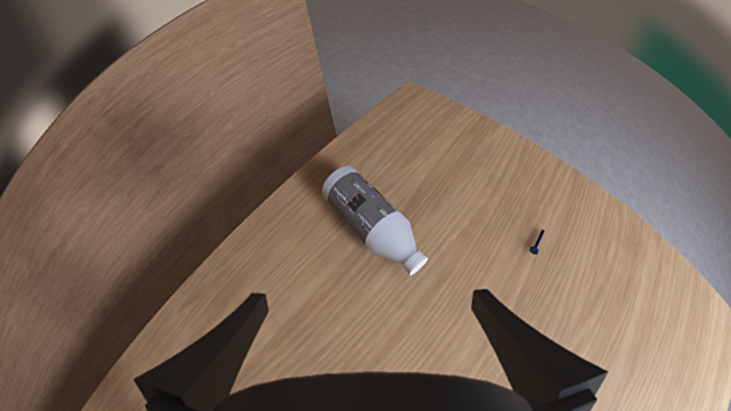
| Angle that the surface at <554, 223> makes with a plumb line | 90 deg |
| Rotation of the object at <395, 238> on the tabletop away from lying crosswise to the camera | 52 deg |
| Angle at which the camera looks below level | 59 deg |
